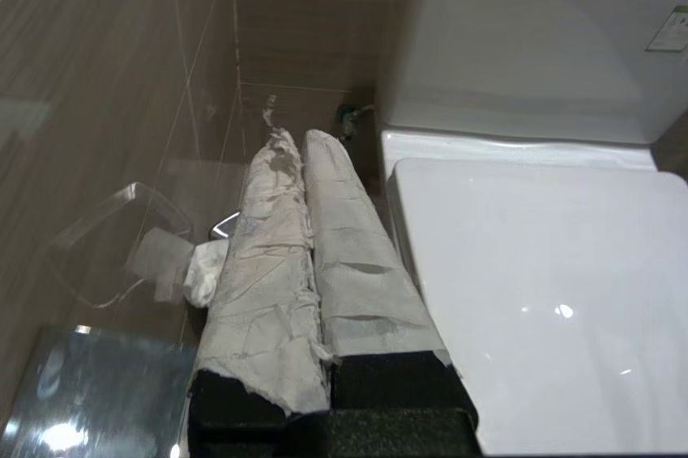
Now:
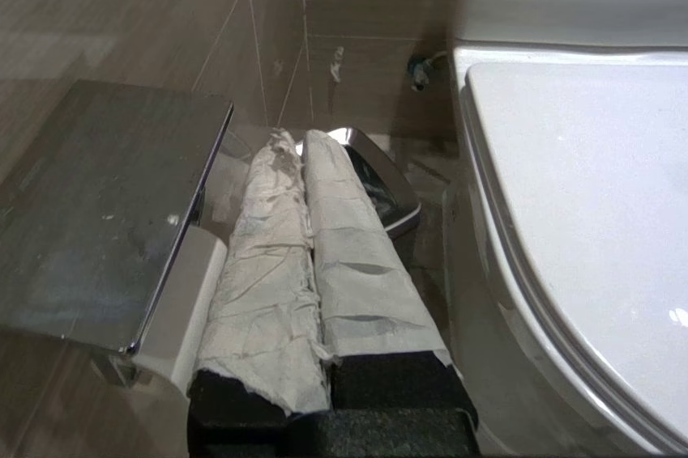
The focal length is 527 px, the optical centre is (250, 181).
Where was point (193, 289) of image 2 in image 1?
out of view
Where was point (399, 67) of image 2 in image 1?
[328, 115]
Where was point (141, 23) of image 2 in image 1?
[92, 218]
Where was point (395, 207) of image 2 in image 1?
hidden
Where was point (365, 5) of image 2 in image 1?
[296, 60]
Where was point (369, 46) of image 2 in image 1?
[301, 95]
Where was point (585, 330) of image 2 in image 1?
[491, 442]
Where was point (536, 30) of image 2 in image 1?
[453, 119]
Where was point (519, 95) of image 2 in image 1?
[438, 192]
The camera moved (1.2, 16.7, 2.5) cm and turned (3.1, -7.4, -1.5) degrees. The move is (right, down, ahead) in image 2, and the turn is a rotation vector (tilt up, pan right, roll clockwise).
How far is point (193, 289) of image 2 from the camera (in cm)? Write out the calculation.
Match in image 1: out of view, so can't triangulate
Depth: about 32.6 cm
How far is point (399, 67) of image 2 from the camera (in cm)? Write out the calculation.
Match in image 1: (328, 115)
Lens distortion: small
Without the rotation = (328, 115) rotated by (-3.1, 7.4, 1.5) degrees = (400, 145)
Shift in y = 145 - 67 = 78 px
Pixels from centre = 145 - 181 = -36 px
Depth = (focal length * move down - pixels from centre * move ahead) / shift = (527 * 16.7 - (-36) * 2.5) / 78 = (8800.9 - (-90)) / 78 = 8890.9 / 78 = 114.0 cm
